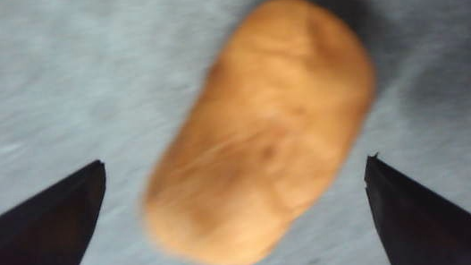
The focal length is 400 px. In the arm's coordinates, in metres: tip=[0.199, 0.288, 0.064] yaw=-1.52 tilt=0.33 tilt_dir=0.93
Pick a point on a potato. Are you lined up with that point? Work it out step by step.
Potato: pixel (259, 131)
Where the gripper would land: (238, 172)
Offset right in the image ≈ 0.007 m
Offset up in the image ≈ 0.015 m
Image right, in the arm's axes = (cos(yaw), sin(yaw)) = (cos(-1.52), sin(-1.52)) = (0.051, -0.999)
Image up, in the arm's axes = (-sin(yaw), cos(yaw)) = (0.999, 0.051)
Move = offset right * image right + offset up * image up = 0.007 * (0.051, -0.999) + 0.015 * (0.999, 0.051) = (0.015, -0.006) m
Target = tip + move = (0.199, 0.288) + (0.015, -0.006) = (0.214, 0.282) m
Length of the move = sqrt(0.015^2 + (-0.006)^2) = 0.016 m
Lined up (within 0.02 m)? 0.016 < 0.02, so yes
